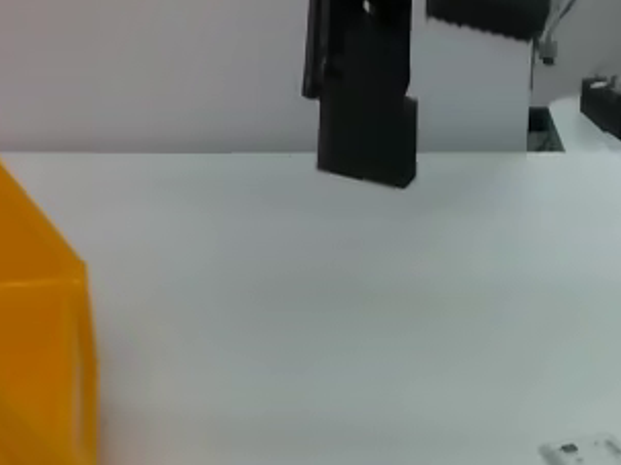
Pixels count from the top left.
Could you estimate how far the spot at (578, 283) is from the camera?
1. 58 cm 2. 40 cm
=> 1
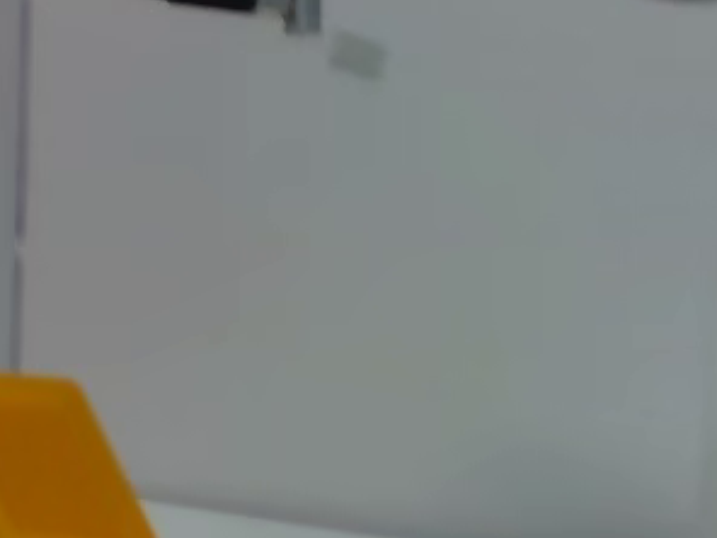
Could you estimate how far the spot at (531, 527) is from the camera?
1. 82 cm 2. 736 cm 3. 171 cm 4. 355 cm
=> 1
